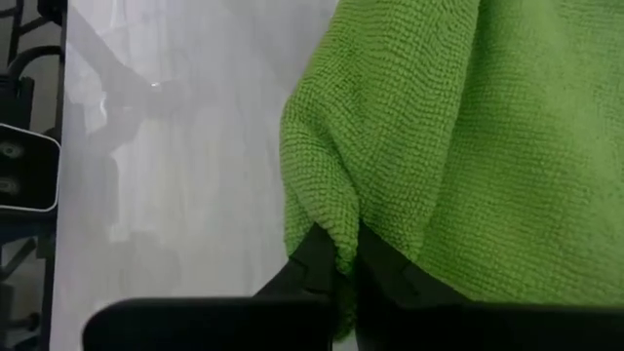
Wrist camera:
In the actual world, the spot at x=432, y=262 is how far from the spot at x=195, y=146? Give it in cm. Use a full sentence.
The segment joining the spot at x=432, y=262 and the spot at x=195, y=146 has a length of 11.4 centimeters.
distance from camera to the spot at x=388, y=139? Give it in cm. Use a full sentence.
The distance from the camera to the spot at x=388, y=139 is 9.4 centimeters.
checking depth order, the spot at x=133, y=17 or the spot at x=195, y=146 nearer the camera? Use a full sentence.
Between the spot at x=133, y=17 and the spot at x=195, y=146, the one more in the foreground is the spot at x=195, y=146.
How distant is the spot at x=388, y=139 from the spot at x=534, y=61? Give it in cm. Use a full sentence.
Measured in 3D, the distance from the spot at x=534, y=61 to the spot at x=388, y=139 is 5.9 centimeters.
Work out how far the spot at x=432, y=262 is from the camera's viewpoint. Give it in cm. Use a full sentence.
Seen from the camera, the spot at x=432, y=262 lies at a depth of 10.5 centimeters.
Are the camera and the spot at x=355, y=136 separated by more than 4 centimeters? Yes or no?
yes
Let me know the depth of the spot at x=534, y=61. Give it in cm. Use a full sentence.
Seen from the camera, the spot at x=534, y=61 lies at a depth of 10.4 centimeters.
Depth to the spot at x=185, y=141, please. Give it in cm. Use a full sentence.
The range from the camera to the spot at x=185, y=141 is 15.2 centimeters.
